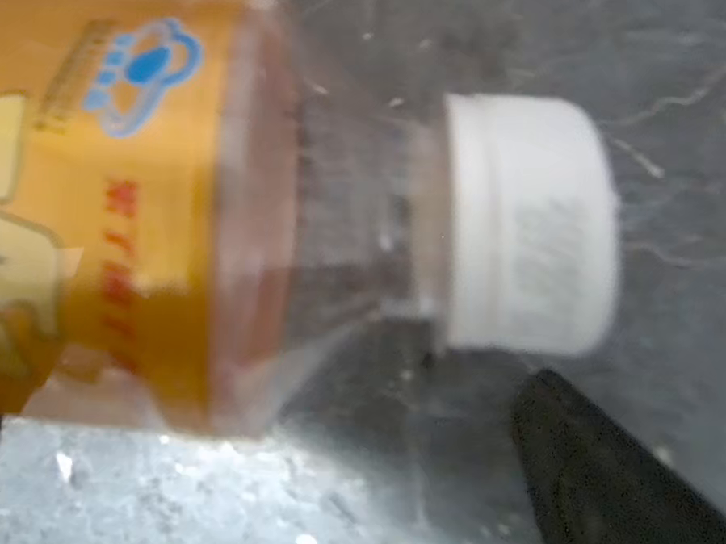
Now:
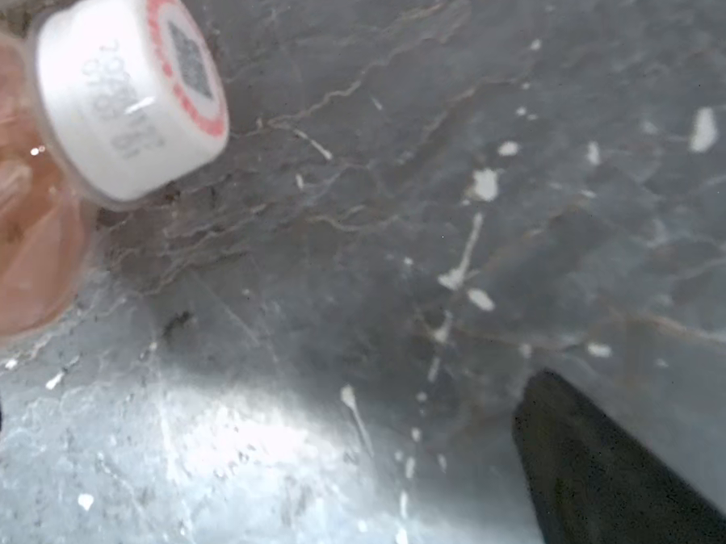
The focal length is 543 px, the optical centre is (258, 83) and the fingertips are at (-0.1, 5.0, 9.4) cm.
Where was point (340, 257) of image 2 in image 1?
[664, 294]
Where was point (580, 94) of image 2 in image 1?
out of view
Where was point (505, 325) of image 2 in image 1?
out of view
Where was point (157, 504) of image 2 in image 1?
out of view
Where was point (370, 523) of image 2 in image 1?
out of view
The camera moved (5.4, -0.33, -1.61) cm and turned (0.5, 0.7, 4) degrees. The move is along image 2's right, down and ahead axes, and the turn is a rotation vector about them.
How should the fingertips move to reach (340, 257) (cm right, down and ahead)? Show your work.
Match in image 1: (664, 294)
Lens distortion: small
Without the rotation = (664, 294) rotated by (-0.5, -0.7, -4) degrees = (669, 269)
Shift in x = 669 - 340 = 329 px
Pixels from centre = 669 - 258 = 411 px
Depth = (focal length * move right - pixels from centre * move ahead) / shift = (543 * 5.4 - 411 * (-1.61)) / 329 = (2932.2 - (-661.71)) / 329 = 3593.91 / 329 = 10.9 cm
Right of the camera ~ 1.7 cm
Down from the camera ~ 3.3 cm
From the fingertips = (right, down, depth) - fingertips = (1.7, 3.3, 10.9) - (-0.1, 5.0, 9.4) = (1.8, -1.7, 1.5) cm
Between the fingers? no
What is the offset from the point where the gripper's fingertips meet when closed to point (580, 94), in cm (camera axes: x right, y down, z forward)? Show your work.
Match in image 1: out of view, so can't triangulate
Estimated depth ~ 9.9 cm
Right of the camera = (x - centre x) * depth / focal length = (580 - 258) * 9.9 / 543 = 5.9 cm
Down from the camera = (y - centre y) * depth / focal length = (94 - 83) * 9.9 / 543 = 0.2 cm
From the fingertips = (right, down, depth) - fingertips = (5.9, 0.2, 9.9) - (-0.1, 5.0, 9.4) = (6.0, -4.8, 0.5) cm
Between the fingers? no
